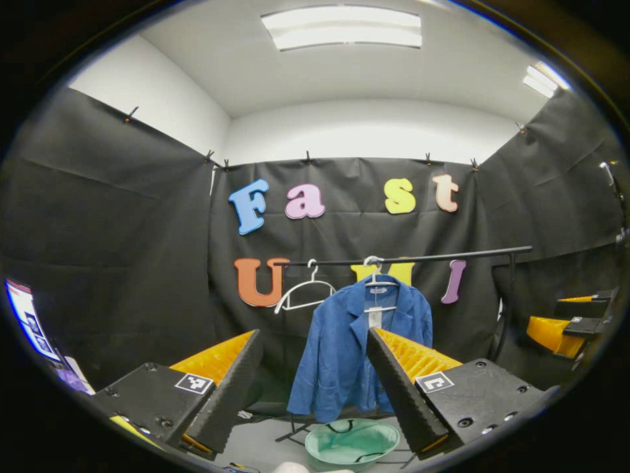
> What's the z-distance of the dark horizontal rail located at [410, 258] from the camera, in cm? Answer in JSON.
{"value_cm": 52.9}
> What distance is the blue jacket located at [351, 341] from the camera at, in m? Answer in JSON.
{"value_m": 0.533}
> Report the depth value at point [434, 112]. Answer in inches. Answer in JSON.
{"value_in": 60.8}
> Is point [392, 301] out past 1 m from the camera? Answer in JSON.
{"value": false}
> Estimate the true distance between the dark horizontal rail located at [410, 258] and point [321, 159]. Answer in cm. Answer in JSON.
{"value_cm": 89.5}
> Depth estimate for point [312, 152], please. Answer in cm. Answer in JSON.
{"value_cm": 121.5}
